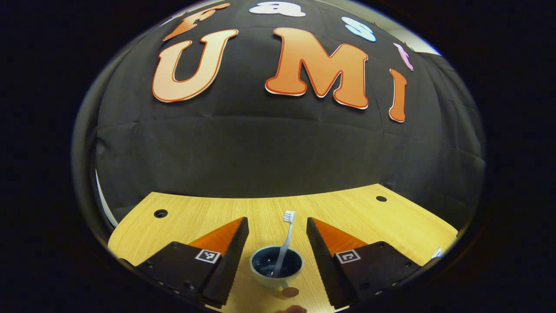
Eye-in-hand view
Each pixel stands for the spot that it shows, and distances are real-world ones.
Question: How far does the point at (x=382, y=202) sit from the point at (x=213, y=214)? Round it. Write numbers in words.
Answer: fifty-nine centimetres

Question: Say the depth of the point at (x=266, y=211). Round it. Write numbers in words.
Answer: thirty-nine centimetres

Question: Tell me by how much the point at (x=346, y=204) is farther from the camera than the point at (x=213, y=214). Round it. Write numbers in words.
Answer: eight centimetres

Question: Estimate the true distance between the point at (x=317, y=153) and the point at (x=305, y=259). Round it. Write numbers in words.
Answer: thirty-five centimetres

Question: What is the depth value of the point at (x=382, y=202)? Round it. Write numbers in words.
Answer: thirty-nine centimetres

